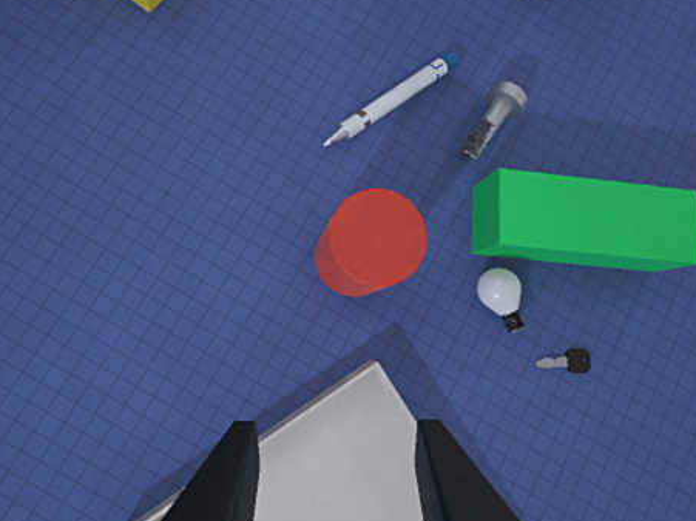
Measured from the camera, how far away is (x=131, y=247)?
1.169ft

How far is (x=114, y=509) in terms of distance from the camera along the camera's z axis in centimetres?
33.2

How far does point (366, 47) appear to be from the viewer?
16.03 inches

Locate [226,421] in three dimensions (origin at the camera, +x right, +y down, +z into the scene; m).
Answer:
(-0.085, 0.111, 0.351)

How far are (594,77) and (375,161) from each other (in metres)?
0.205

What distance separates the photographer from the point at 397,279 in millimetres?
296

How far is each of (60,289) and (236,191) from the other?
14.0 centimetres

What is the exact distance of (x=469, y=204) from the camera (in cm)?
40.2

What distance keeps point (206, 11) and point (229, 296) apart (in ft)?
0.739

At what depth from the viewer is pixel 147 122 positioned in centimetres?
37.0

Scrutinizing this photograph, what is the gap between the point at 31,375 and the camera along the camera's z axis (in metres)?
0.334

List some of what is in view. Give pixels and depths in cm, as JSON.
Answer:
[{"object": "cylinder", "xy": [371, 242], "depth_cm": 29.7}, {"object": "key", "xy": [568, 361], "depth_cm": 39.4}, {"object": "bolt", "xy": [500, 108], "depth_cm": 39.3}, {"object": "bulb", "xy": [502, 296], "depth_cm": 36.6}, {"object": "block", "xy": [585, 221], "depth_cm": 36.3}, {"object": "marker", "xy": [394, 97], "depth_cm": 39.1}]

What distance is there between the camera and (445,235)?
1.298 ft

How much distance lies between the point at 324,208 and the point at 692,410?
320 millimetres

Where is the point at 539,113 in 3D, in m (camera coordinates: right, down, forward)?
(0.156, -0.121, 0.423)
